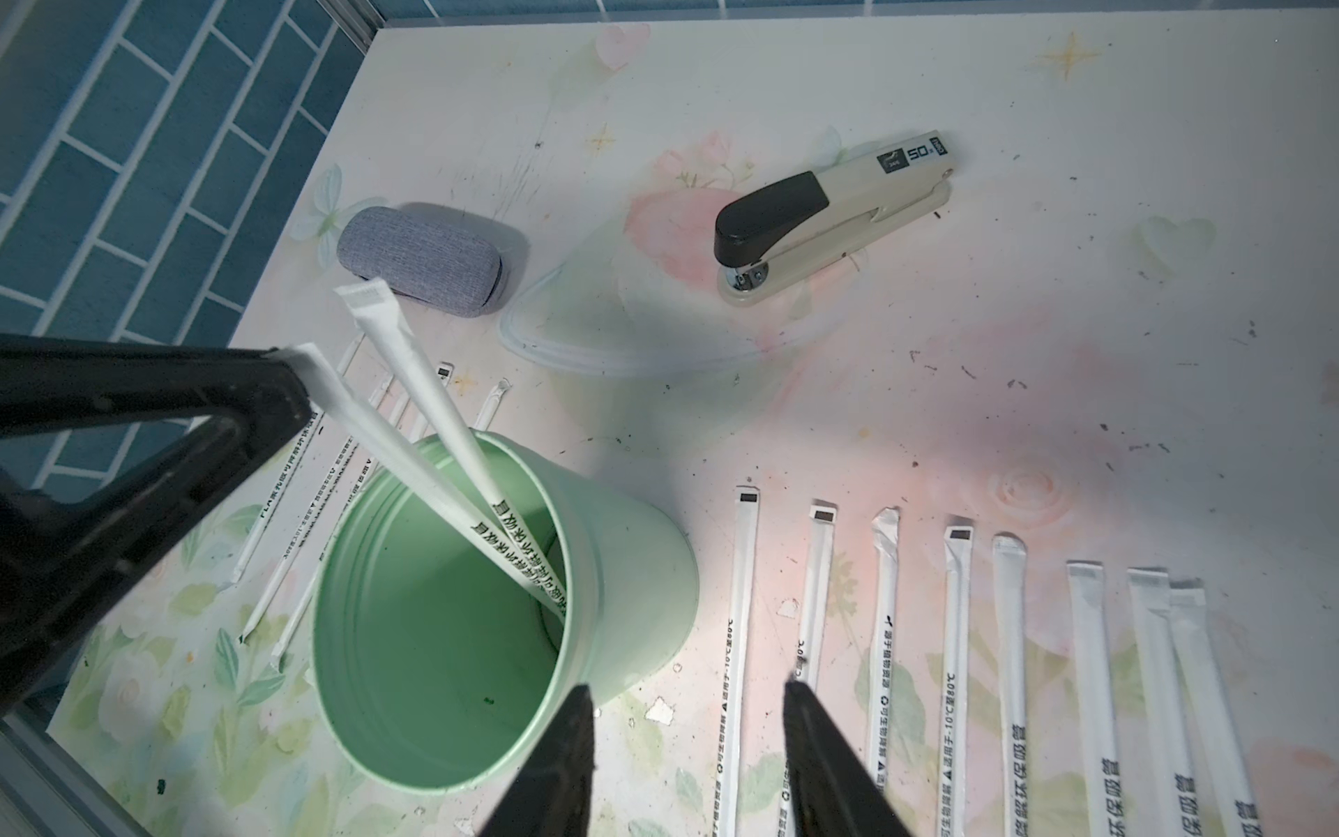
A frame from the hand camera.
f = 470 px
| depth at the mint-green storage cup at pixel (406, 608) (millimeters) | 200 |
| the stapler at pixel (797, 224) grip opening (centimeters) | 6.0 |
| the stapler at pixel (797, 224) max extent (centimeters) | 14.8 |
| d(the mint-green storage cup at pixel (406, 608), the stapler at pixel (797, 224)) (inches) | 10.7 |
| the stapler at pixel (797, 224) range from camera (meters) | 0.277 |
